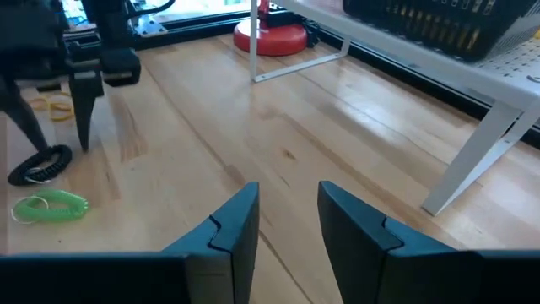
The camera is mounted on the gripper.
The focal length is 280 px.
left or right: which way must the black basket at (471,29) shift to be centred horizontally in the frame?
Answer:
Left.
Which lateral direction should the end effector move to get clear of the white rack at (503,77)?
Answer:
Left.
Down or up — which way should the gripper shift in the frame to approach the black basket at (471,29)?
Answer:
Up.
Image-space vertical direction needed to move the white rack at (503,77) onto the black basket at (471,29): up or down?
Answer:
Up.
